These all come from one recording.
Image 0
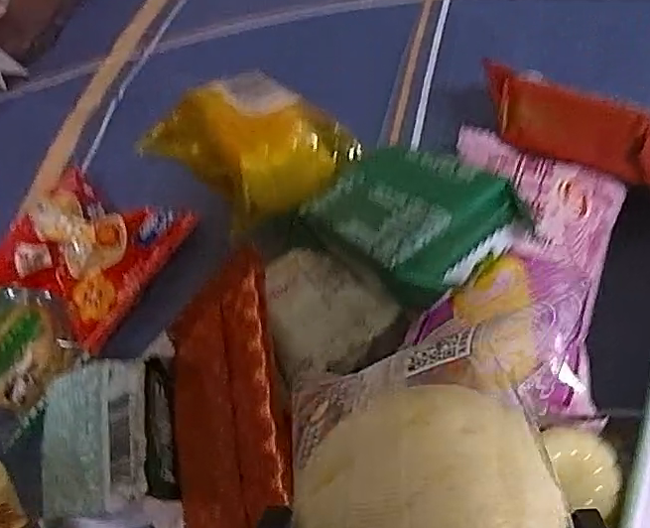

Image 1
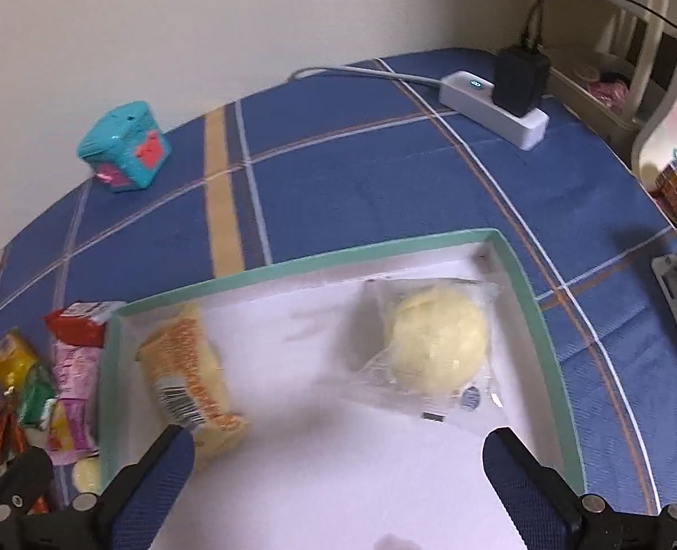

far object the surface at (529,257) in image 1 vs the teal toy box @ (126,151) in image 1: The teal toy box @ (126,151) in image 1
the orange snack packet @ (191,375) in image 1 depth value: 19 cm
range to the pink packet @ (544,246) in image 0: 17 cm
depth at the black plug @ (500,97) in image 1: 28 cm
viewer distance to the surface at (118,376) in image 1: 21 cm
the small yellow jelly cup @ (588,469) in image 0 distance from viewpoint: 13 cm
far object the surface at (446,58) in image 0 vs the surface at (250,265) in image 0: The surface at (446,58) in image 0
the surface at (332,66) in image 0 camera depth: 30 cm
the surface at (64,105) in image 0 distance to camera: 40 cm
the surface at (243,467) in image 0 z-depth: 17 cm
